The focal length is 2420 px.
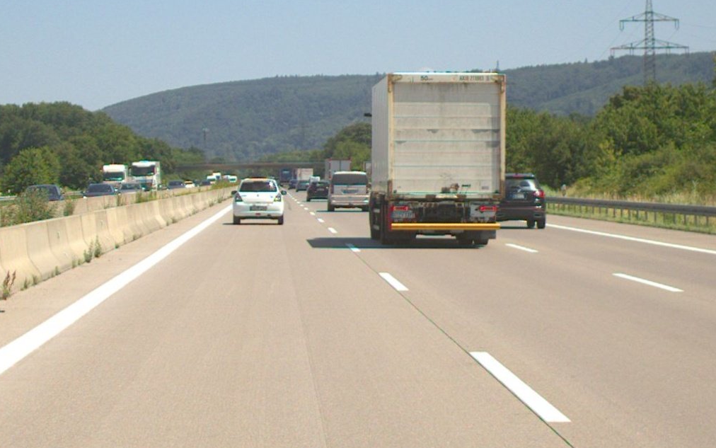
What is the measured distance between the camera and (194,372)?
18.9 meters

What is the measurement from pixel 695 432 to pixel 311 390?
11.9 feet

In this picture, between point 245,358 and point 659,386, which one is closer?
point 659,386

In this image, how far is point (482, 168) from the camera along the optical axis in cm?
5172

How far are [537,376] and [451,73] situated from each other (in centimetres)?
3320

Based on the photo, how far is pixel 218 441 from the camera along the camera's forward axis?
14006mm

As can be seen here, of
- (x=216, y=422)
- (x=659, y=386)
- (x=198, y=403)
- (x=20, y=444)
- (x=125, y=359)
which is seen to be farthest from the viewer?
(x=125, y=359)

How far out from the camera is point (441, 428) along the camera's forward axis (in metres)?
14.8

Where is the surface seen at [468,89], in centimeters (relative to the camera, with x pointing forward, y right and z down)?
(5166, 235, -285)

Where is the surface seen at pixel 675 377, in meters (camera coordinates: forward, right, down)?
(18.78, 2.44, 1.17)

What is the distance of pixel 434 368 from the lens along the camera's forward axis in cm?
1955

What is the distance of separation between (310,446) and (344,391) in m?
3.34

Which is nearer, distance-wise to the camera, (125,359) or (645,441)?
(645,441)

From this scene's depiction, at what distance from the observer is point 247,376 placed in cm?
1850

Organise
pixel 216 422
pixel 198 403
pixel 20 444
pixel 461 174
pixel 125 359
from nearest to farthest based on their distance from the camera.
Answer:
pixel 20 444, pixel 216 422, pixel 198 403, pixel 125 359, pixel 461 174

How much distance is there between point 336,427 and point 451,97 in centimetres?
3705

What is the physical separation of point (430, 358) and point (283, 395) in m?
3.59

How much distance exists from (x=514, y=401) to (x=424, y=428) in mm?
2003

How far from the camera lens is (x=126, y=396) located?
1687 centimetres

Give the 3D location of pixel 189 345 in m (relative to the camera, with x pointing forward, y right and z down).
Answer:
(21.96, -1.53, 1.10)

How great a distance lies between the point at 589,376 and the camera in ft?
61.5

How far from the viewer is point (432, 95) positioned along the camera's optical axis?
51.6m

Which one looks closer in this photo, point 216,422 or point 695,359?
point 216,422
